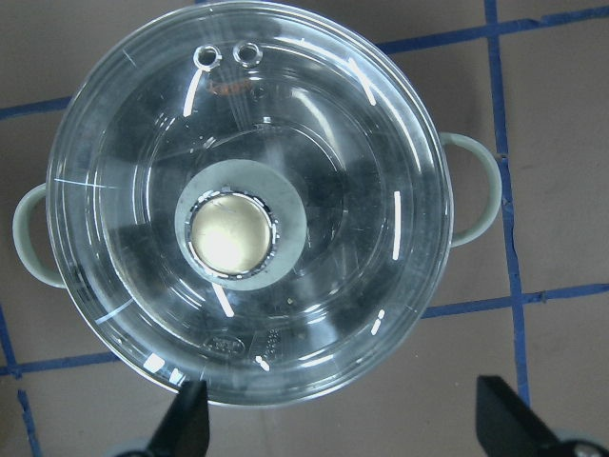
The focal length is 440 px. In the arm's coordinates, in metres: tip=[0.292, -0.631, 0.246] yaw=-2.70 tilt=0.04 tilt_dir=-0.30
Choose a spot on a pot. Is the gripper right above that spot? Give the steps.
Pot: at (245, 190)
Spot straight below the gripper: (328, 267)
Gap right in the image: about -0.042 m
Gap up in the image: about 0.072 m
Image right, in the arm's axes = (cos(yaw), sin(yaw)) = (cos(-2.70), sin(-2.70)) = (-0.904, -0.427)
Image up, in the arm's axes = (-sin(yaw), cos(yaw)) = (0.427, -0.904)
Move = gap right * image right + gap up * image up = -0.042 * (-0.904, -0.427) + 0.072 * (0.427, -0.904) = (0.069, -0.047) m
New position = tip + move = (0.292, -0.631) + (0.069, -0.047) = (0.361, -0.678) m
Length of the move = sqrt(0.069^2 + (-0.047)^2) = 0.083 m
Lined up (within 0.02 m)? 0.083 >= 0.02, so no
